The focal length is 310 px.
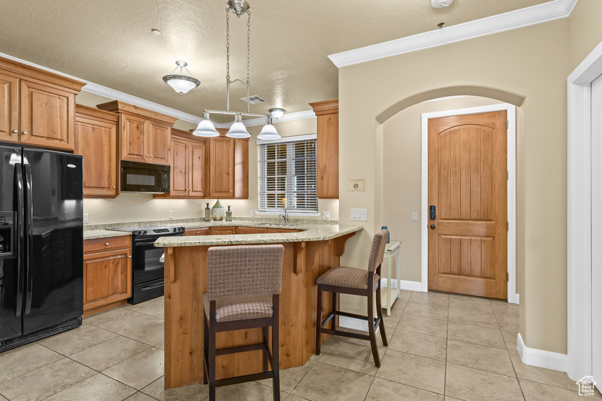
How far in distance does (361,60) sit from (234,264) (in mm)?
2374

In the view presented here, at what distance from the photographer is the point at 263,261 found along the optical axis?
1.71m

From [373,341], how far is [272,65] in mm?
2846

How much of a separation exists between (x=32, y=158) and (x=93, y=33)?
4.03 ft

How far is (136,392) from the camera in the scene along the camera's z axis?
2.03m

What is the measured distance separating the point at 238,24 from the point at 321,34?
2.32 ft

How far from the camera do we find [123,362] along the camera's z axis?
2404 mm

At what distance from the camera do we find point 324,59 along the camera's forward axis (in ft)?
10.3

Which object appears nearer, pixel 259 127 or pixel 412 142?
pixel 412 142

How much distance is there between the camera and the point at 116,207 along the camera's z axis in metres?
4.21

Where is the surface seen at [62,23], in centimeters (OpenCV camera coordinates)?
(-197, -146, 251)

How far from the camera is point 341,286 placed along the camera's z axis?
2416 millimetres

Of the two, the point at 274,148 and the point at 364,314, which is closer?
the point at 364,314

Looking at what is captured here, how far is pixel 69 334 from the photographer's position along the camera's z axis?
293cm

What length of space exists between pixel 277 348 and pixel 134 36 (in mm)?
2837

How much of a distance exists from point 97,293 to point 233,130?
8.19 ft

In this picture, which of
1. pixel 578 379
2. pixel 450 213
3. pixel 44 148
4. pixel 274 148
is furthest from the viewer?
pixel 274 148

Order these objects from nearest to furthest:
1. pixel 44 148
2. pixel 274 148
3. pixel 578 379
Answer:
1. pixel 578 379
2. pixel 44 148
3. pixel 274 148

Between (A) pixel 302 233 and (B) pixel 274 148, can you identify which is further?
(B) pixel 274 148

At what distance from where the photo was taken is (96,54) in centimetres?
304

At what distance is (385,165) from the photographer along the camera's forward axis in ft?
14.8

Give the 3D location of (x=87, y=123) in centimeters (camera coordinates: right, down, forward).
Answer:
(-253, -91, 362)

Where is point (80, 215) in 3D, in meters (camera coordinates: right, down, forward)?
(-2.23, 0.15, 3.08)
